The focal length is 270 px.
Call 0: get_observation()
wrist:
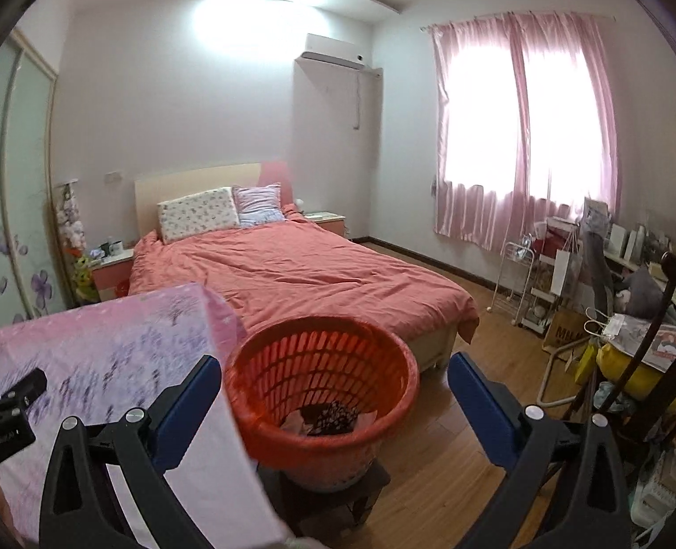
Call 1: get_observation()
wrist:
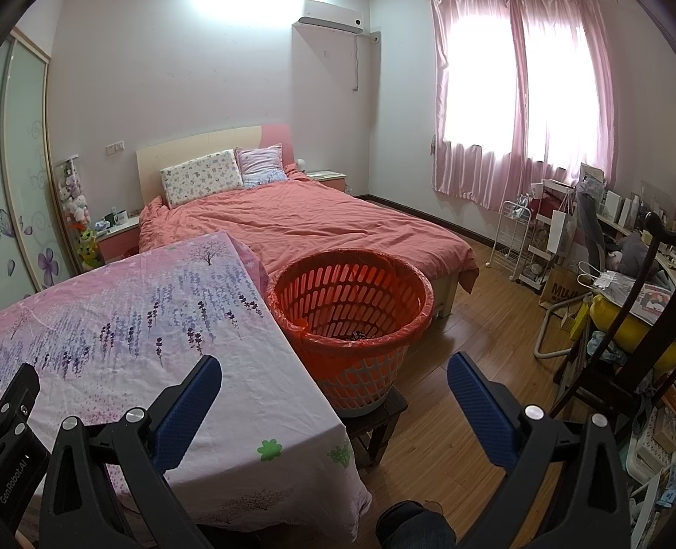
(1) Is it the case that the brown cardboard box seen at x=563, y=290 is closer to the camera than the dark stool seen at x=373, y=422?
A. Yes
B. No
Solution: B.
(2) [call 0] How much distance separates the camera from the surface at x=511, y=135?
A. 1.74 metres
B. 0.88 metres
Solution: A.
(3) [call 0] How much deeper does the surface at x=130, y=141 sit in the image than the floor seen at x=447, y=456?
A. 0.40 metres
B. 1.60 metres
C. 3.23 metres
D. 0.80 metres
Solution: D.
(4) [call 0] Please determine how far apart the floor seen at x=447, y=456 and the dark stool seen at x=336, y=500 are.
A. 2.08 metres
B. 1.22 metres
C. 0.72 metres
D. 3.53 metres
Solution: C.
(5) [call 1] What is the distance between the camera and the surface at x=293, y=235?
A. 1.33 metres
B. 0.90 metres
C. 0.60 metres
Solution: A.
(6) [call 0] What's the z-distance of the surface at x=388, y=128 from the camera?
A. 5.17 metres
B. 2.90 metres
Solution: B.
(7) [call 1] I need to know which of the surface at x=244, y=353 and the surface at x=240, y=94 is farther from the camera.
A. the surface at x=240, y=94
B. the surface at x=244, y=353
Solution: A.
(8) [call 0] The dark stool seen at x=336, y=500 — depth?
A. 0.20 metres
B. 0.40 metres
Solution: B.
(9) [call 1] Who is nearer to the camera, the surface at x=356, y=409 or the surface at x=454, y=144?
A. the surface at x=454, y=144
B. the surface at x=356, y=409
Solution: B.
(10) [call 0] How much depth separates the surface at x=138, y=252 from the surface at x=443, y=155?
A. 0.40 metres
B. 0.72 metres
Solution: B.
